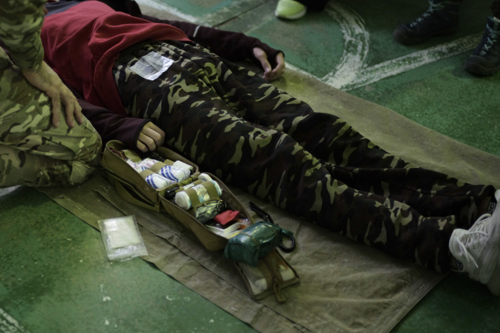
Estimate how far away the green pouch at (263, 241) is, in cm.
162.4
